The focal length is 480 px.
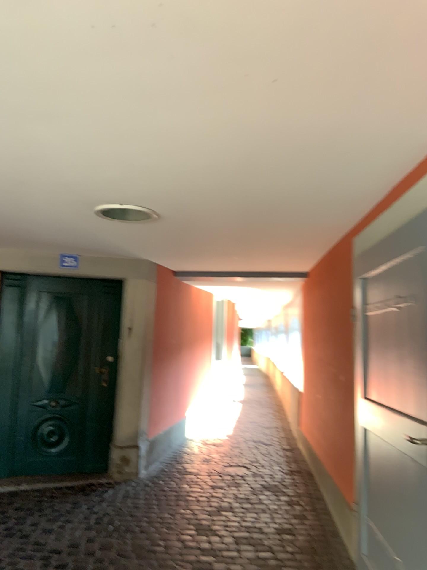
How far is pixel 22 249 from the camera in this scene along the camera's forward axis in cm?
418

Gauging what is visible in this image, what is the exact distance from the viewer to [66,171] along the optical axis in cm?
222

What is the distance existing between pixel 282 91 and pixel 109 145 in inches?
30.6

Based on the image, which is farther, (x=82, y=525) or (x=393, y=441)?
(x=82, y=525)

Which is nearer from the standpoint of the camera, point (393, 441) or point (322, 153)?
point (322, 153)

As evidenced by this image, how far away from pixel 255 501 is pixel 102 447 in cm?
159

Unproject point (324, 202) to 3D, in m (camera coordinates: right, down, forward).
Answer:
(0.60, -0.44, 2.59)

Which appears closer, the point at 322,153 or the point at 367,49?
the point at 367,49

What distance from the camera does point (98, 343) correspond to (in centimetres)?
465

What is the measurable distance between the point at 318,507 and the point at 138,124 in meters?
3.25

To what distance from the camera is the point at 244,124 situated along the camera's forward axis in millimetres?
1697

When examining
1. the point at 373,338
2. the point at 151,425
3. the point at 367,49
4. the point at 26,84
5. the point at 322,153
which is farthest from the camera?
the point at 151,425

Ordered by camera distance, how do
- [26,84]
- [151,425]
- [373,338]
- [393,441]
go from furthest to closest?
1. [151,425]
2. [373,338]
3. [393,441]
4. [26,84]

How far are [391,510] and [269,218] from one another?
1.71 metres

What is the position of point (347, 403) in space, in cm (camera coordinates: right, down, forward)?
(96, 87, 346)

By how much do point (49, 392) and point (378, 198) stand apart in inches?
136

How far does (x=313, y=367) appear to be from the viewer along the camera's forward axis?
14.0 ft

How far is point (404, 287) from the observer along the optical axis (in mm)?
2076

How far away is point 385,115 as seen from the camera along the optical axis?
1603mm

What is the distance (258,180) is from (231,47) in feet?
3.44

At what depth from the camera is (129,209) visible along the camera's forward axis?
2.84m

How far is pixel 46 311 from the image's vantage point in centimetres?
452

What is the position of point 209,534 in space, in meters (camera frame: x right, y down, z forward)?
(-0.04, 1.70, 3.23)
